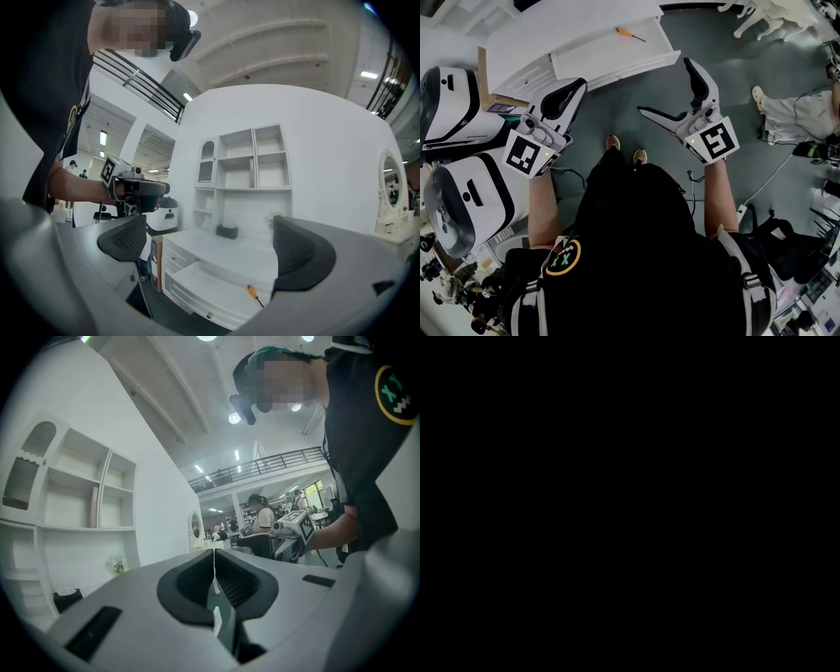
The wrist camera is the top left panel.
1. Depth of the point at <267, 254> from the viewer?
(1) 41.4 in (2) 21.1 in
(2)
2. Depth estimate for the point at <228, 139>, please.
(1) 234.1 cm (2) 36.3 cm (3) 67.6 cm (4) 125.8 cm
(4)
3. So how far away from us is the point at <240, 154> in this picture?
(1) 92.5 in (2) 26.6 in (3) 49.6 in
(3)
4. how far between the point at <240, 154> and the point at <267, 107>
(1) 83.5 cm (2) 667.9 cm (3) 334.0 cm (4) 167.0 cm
(1)
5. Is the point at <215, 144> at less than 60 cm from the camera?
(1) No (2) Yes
(1)
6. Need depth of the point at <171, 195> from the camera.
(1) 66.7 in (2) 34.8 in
(1)
